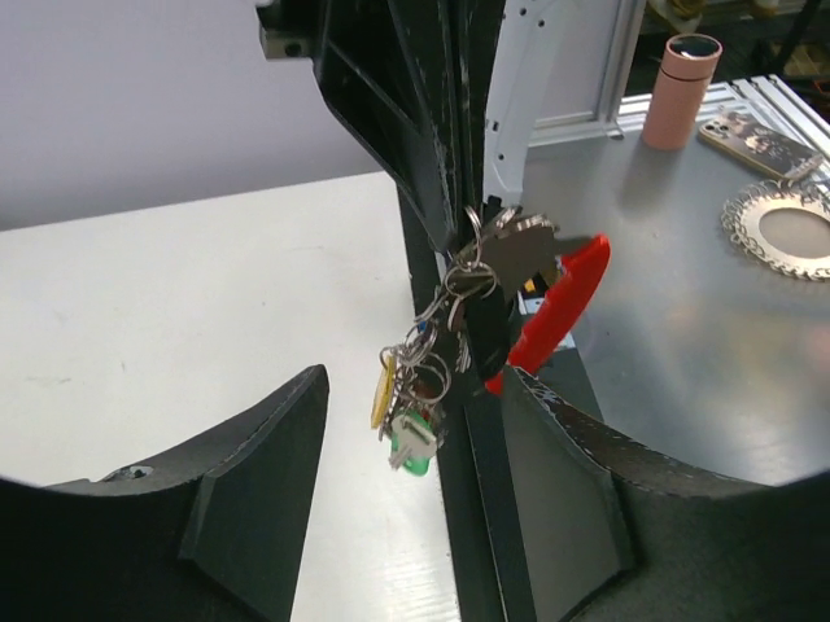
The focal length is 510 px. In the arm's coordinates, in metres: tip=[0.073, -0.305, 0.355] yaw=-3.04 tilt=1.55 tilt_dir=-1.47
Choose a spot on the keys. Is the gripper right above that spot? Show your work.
Keys: at (436, 363)
Going straight down, the gripper lands at: (452, 594)
Gap right in the picture: about 0.006 m (as if seen from straight overhead; perspective puts the point's pixel left of the landing spot)
Gap up in the picture: about 0.026 m
Picture right, in the arm's axes = (cos(yaw), sin(yaw)) = (cos(-3.04), sin(-3.04)) = (-0.995, -0.101)
Picture up, in the arm's axes = (-sin(yaw), cos(yaw)) = (0.101, -0.995)
Move = gap right * picture right + gap up * picture up = 0.006 * (-0.995, -0.101) + 0.026 * (0.101, -0.995) = (-0.003, -0.026) m
Goal = tip + move = (0.073, -0.305) + (-0.003, -0.026) = (0.070, -0.331) m
Length of the move = sqrt((-0.003)^2 + (-0.026)^2) = 0.026 m
Lined up (within 0.02 m)? 0.026 >= 0.02, so no
